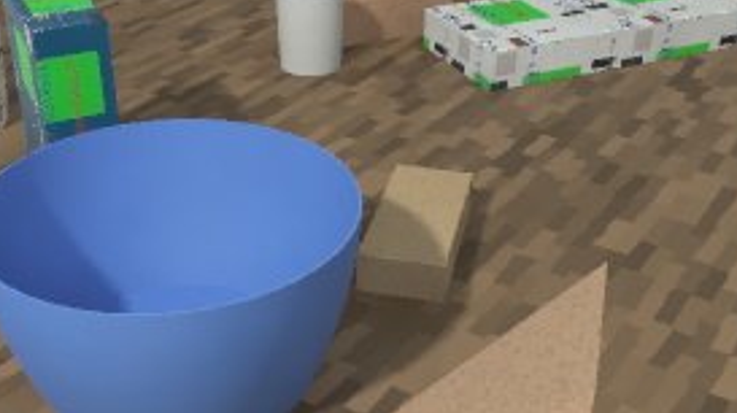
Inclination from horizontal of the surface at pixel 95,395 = 75 degrees
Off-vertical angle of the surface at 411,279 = 0 degrees
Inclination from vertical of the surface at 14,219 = 9 degrees
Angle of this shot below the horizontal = 29 degrees
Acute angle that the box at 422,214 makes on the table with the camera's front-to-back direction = 12 degrees
